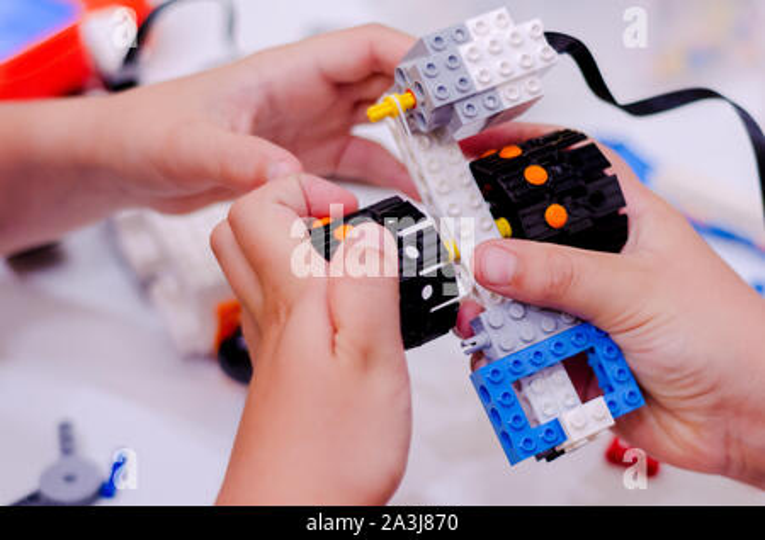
the red plastic object at (619, 457)/the lego robot model closer to camera	the lego robot model
the grey building block at (514, 328) range from camera	0.395 metres
d(the red plastic object at (619, 457), the grey building block at (514, 328))	0.099 metres
distance from camera to the surface at (143, 286)	0.521 metres
less depth (the surface at (731, 197) vs the surface at (267, 226))	the surface at (267, 226)
true distance the blue plastic part at (538, 360) to the lego robot model at (519, 209)	0.053 metres
the blue plastic part at (538, 360) z distance from camera	0.389 metres
the surface at (640, 55) camera range	0.613 metres
